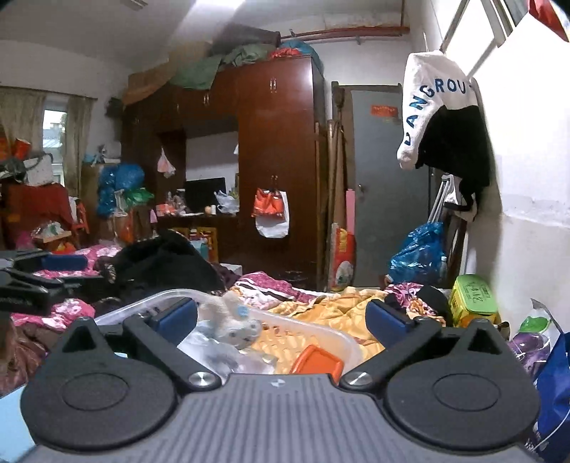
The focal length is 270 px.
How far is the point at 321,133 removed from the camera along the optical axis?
2.43m

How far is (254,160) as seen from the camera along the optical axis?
249.8 cm

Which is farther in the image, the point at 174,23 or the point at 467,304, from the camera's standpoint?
the point at 174,23

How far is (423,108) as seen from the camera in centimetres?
89.4

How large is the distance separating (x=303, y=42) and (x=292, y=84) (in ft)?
2.35

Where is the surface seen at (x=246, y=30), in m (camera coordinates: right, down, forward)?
(-0.409, -2.387, 2.353)

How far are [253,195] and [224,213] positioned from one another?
16.07 inches

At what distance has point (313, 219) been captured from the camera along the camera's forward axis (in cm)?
240.9

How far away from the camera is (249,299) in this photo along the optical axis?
1.21 m

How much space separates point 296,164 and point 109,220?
233.6cm

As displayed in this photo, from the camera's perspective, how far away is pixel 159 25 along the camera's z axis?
7.417 ft

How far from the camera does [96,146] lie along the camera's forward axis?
299.7 centimetres

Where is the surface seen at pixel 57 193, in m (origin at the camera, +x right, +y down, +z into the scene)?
(-2.632, -0.519, 2.254)

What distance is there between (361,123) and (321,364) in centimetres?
261.8

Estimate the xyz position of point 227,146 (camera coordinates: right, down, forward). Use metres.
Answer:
(-0.665, -1.121, 3.092)

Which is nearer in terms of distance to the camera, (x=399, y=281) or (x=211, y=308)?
(x=211, y=308)

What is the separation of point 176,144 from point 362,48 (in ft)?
8.61

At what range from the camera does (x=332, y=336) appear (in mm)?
275

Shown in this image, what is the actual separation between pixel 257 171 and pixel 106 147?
2426mm

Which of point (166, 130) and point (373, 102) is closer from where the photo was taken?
point (373, 102)

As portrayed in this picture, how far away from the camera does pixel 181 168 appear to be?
3.28m

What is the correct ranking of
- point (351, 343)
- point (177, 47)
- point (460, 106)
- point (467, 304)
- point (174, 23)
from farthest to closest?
1. point (177, 47)
2. point (174, 23)
3. point (460, 106)
4. point (467, 304)
5. point (351, 343)

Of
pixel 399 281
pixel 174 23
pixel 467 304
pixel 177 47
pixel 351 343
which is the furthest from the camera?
pixel 177 47
